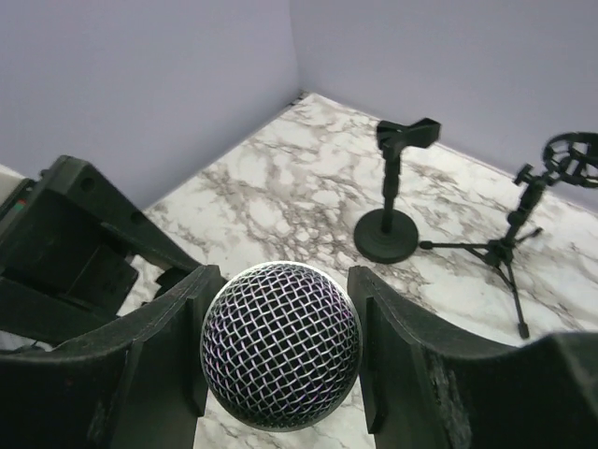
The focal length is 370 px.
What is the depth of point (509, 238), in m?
0.50
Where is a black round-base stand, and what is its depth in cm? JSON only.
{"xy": [380, 247], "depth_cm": 60.2}
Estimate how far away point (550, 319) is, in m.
0.51
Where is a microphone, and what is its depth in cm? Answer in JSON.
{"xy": [281, 343], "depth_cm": 9.7}
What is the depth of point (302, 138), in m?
0.82
